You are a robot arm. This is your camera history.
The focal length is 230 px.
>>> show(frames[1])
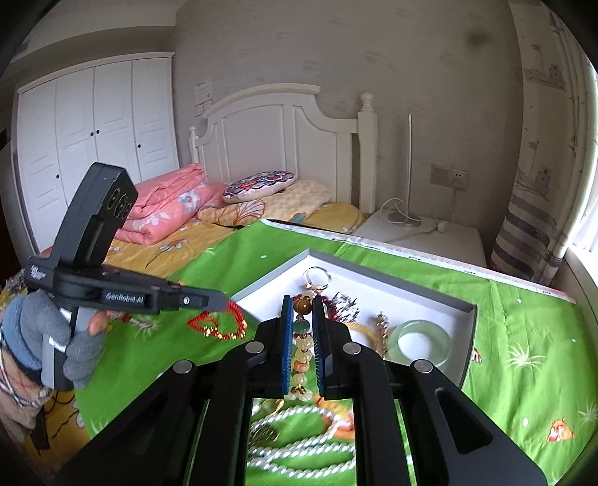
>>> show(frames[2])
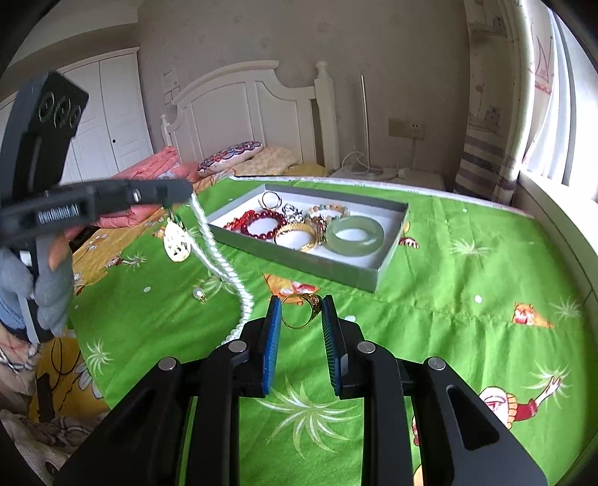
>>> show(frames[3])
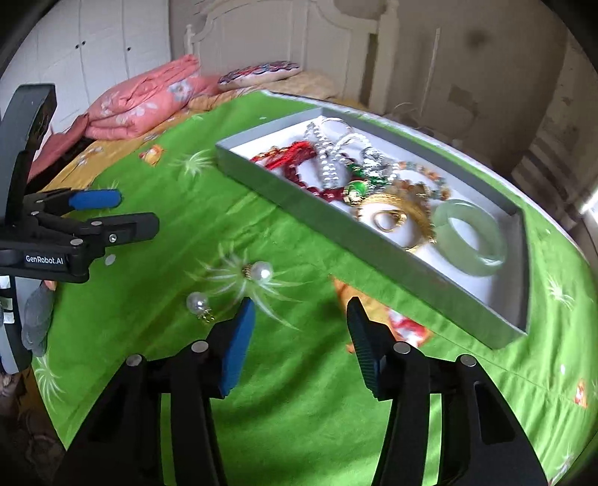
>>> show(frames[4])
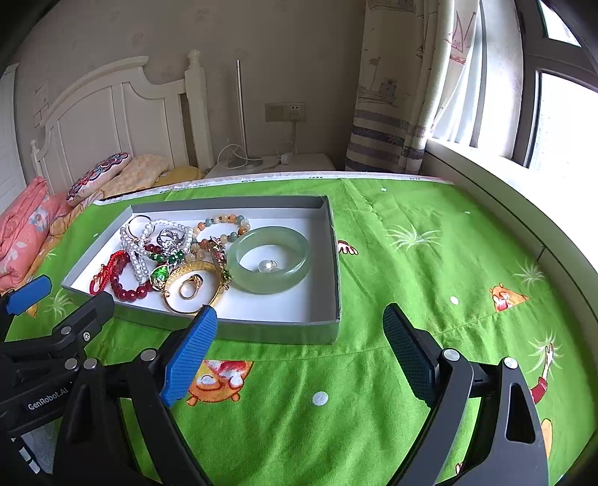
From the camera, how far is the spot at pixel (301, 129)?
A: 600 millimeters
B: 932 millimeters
B
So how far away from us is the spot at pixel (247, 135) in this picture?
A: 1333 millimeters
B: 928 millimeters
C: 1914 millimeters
B
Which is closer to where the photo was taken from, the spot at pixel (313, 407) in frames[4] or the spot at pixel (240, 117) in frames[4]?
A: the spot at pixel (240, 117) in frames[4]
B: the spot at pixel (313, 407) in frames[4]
B
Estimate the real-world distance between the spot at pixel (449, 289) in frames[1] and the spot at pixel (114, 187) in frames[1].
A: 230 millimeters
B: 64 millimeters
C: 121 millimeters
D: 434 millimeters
D
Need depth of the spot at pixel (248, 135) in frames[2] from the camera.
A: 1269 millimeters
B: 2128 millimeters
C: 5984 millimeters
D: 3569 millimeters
A
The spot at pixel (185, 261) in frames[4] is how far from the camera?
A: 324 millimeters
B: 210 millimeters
B
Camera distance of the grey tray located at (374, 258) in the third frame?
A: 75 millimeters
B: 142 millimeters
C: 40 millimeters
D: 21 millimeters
B
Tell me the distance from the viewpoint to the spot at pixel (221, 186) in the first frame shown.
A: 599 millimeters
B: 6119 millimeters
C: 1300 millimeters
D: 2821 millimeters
C
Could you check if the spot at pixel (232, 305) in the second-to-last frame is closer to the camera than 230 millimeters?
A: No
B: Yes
B
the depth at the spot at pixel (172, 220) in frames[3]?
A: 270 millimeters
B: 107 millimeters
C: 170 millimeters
C
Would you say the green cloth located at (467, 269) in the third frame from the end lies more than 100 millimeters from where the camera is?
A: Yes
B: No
A
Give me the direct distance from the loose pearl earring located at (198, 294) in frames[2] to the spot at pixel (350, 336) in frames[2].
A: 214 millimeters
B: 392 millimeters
A
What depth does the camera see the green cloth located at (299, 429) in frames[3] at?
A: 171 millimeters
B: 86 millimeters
B
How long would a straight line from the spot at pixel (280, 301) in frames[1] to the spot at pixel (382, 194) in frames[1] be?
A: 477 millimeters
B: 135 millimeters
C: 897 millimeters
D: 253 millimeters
C
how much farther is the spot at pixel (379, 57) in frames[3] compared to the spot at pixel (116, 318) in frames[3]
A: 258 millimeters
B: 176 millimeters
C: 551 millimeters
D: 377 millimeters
C
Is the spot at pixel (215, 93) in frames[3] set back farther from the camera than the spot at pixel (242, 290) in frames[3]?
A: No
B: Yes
B
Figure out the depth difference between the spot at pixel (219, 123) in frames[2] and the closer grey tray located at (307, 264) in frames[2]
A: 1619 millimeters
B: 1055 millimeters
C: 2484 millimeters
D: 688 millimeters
B
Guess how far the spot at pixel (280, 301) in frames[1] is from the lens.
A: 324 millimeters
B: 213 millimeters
A
